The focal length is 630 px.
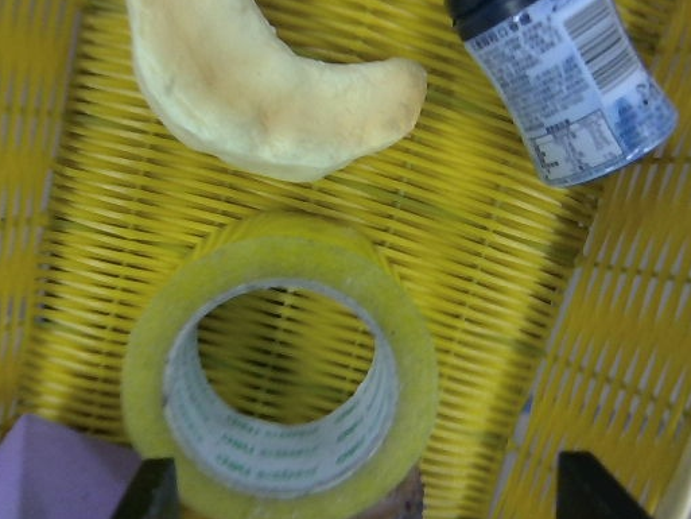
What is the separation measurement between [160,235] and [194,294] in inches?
2.19

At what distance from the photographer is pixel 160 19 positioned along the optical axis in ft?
0.638

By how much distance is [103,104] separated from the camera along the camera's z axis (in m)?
0.240

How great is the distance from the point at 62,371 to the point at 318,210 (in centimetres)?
12.8

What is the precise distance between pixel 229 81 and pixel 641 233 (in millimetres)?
161

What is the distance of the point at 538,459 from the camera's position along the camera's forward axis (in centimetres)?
27.0

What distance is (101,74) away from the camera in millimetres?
238

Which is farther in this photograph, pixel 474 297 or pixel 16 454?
pixel 474 297

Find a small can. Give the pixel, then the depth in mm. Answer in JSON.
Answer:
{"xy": [563, 54], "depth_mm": 198}

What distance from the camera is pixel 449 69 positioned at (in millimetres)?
242

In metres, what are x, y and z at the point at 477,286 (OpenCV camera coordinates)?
(0.055, 0.011, 0.266)

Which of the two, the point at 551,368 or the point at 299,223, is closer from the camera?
the point at 299,223

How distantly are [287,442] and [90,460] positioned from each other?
0.078 meters

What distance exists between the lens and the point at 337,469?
23.4cm

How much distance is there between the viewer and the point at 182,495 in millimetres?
226

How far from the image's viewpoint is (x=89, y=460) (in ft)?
0.791

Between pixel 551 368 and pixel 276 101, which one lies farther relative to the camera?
pixel 551 368

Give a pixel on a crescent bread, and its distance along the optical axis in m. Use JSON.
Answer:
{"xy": [261, 81], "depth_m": 0.206}

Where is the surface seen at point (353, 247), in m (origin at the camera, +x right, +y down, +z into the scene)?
(0.003, -0.004, 0.219)
